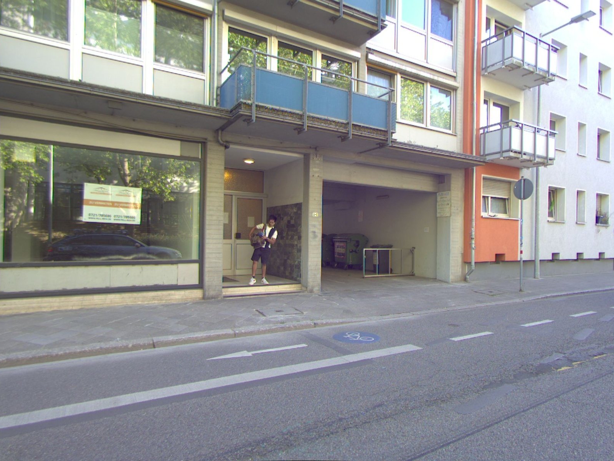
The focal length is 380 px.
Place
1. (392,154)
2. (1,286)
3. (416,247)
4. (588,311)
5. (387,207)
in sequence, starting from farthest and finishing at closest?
1. (387,207)
2. (416,247)
3. (392,154)
4. (588,311)
5. (1,286)

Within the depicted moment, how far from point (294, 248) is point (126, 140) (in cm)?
458

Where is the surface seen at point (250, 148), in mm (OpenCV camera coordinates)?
(-1367, -1884, 9056)

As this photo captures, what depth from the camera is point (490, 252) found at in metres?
12.9

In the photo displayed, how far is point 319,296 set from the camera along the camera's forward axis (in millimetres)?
8667

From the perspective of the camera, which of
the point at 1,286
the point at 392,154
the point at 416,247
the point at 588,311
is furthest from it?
the point at 416,247

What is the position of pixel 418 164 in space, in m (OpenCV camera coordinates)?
(3.35, -1.91, 11.41)

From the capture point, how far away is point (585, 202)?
641 inches

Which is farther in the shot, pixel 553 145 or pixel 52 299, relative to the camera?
pixel 553 145

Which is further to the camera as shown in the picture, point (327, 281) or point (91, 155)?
point (327, 281)

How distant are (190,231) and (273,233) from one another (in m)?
1.94

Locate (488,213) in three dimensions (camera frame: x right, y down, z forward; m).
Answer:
(6.14, -0.54, 12.78)

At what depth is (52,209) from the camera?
1842cm

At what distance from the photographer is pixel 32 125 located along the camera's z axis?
6.71m

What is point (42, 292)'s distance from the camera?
22.1 ft

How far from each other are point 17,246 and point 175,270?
20.1 feet

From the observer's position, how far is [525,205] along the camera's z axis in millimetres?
13942

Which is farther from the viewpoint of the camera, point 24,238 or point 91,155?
point 24,238

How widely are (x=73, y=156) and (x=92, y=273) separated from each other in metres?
2.73

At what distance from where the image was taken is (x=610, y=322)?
7122mm

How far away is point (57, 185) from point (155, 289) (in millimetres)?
12543

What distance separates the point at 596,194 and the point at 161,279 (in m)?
19.0

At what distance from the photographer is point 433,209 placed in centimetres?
1281
